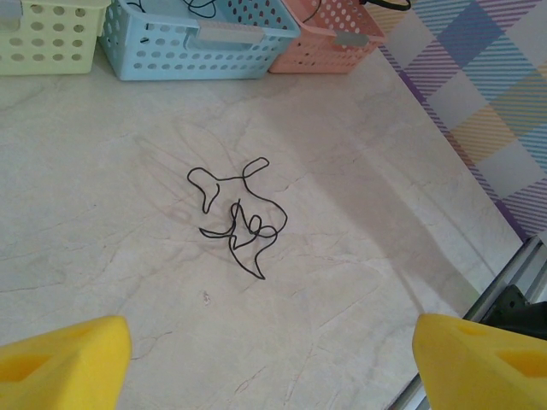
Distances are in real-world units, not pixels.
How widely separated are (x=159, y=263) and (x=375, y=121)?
428mm

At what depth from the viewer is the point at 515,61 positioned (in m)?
0.61

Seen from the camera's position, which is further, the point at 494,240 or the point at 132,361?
the point at 494,240

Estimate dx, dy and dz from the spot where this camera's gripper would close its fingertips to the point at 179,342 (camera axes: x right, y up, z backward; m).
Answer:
(-0.067, -0.066, -0.155)

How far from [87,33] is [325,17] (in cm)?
44.7

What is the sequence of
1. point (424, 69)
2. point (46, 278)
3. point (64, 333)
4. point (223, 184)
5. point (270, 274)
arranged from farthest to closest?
point (424, 69) → point (223, 184) → point (270, 274) → point (46, 278) → point (64, 333)

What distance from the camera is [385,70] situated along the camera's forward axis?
0.68 metres

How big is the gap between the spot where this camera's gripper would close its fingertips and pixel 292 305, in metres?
0.23

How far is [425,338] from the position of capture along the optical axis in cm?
8.8

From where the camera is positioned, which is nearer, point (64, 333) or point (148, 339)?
point (64, 333)

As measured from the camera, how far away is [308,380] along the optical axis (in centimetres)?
28.1

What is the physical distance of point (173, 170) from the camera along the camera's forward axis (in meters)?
0.32

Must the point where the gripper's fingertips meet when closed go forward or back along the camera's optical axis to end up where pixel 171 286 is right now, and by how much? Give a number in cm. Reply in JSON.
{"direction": "forward", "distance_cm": 17.1}

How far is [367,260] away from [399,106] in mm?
372

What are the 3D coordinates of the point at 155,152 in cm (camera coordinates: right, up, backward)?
(-10.6, 5.1, -31.6)

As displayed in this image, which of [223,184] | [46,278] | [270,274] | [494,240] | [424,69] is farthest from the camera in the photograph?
[424,69]

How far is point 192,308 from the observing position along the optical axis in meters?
0.26

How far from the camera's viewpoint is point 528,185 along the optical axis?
0.64 m

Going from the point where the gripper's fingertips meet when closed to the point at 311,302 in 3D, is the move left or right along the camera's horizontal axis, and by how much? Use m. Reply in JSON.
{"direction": "right", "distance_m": 0.040}

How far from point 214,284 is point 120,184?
117 mm

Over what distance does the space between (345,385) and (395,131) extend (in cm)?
42.3

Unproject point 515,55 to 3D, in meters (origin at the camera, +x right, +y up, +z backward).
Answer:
(0.452, 0.275, -0.607)

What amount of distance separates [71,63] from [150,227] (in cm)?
16.7

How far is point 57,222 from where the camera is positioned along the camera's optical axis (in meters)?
0.25

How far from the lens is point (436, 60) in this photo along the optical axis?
70.5cm

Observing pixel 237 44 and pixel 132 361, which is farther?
pixel 237 44

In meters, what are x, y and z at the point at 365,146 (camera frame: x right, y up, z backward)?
(0.144, 0.089, -0.499)
